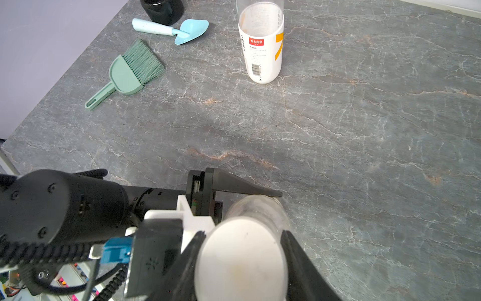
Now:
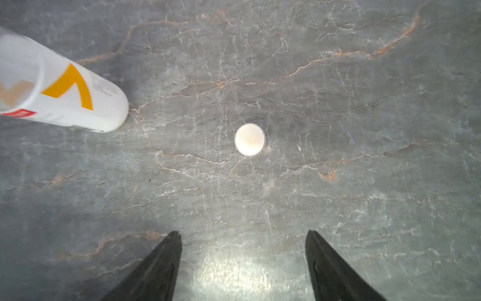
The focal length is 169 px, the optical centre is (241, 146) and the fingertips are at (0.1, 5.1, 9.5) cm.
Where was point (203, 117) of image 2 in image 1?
[332, 98]
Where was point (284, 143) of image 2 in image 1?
[396, 139]
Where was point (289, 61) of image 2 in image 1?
[416, 84]
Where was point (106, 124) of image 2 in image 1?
[267, 76]
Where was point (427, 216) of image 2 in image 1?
out of view
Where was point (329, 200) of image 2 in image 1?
[428, 198]
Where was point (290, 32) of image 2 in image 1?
[422, 66]
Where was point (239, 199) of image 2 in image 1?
[345, 165]
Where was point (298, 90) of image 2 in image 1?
[419, 107]
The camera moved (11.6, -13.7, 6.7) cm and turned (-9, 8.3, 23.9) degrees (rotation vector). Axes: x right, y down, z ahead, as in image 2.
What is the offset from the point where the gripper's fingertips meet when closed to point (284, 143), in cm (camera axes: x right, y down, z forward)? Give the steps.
Same point in image 1: (396, 139)
Lens distortion: small
Without the rotation = (396, 139) rotated by (9, -8.3, -23.9) degrees = (342, 61)
Disparity in y = 61 − 143 = -82 px
Pixels from centre = 61 − 146 = -85 px
Depth = (focal length × move down − pixels from centre × move ahead) / disparity = (169 × (-13.7) − (-85) × 6.7) / (-82) = (-2315.3 − (-569.5)) / (-82) = -1745.8 / (-82) = 21.3 cm
Right of the camera = (x − centre x) × depth / focal length = (284 − 241) × 21.3 / 169 = 5.4 cm
Down from the camera = (y − centre y) × depth / focal length = (143 − 146) × 21.3 / 169 = -0.4 cm
From the fingertips = (right, down, depth) − fingertips = (5.4, -0.4, 21.3) − (0.1, 5.1, 9.5) = (5.3, -5.5, 11.8) cm
Would the fingertips close on that exact spot? no
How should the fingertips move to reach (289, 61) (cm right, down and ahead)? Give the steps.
Same point in image 1: (416, 84)
Lens distortion: small
Without the rotation = (416, 84) rotated by (9, -8.3, -23.9) degrees = (344, 0)
Disparity in y = 0 − 61 = -61 px
Pixels from centre = 0 − 146 = -146 px
Depth = (focal length × move down − pixels from centre × move ahead) / disparity = (169 × (-13.7) − (-146) × 6.7) / (-61) = (-2315.3 − (-978.2)) / (-61) = -1337.1 / (-61) = 21.9 cm
Right of the camera ≈ 6.2 cm
Down from the camera ≈ -10.4 cm
From the fingertips = (right, down, depth) − fingertips = (6.2, -10.4, 21.9) − (0.1, 5.1, 9.5) = (6.1, -15.5, 12.4) cm
Would the fingertips close on that exact spot? no
